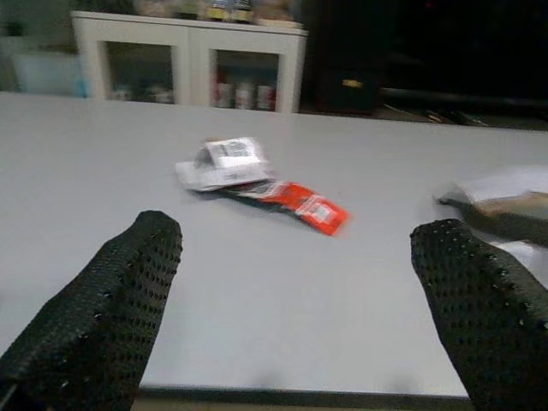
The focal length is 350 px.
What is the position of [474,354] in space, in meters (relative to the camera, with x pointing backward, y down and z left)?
(-0.072, 0.033, -0.043)

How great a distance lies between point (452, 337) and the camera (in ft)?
0.264

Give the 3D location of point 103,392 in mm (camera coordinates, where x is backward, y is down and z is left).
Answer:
(-61, 34, 30)

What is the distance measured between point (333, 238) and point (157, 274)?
0.252 m

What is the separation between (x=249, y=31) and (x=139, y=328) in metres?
1.125

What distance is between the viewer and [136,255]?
0.071 metres

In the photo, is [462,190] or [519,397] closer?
[519,397]

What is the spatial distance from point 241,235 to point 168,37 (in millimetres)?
958

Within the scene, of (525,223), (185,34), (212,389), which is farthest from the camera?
(185,34)

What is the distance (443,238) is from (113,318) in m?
0.076

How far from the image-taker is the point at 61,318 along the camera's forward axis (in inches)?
2.23

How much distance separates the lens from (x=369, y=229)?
0.338 m

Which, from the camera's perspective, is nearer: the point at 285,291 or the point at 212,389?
the point at 212,389

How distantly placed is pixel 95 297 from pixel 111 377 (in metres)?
0.016

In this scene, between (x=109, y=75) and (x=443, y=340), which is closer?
(x=443, y=340)

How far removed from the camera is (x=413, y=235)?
0.098m

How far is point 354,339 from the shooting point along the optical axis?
0.215m

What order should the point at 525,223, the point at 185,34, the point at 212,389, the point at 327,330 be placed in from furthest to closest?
the point at 185,34 → the point at 525,223 → the point at 327,330 → the point at 212,389

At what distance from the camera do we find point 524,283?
0.215 feet

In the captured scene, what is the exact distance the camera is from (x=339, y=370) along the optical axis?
19.6cm

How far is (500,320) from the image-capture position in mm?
65

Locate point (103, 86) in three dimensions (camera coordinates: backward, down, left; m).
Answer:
(-1.097, -0.365, 0.537)
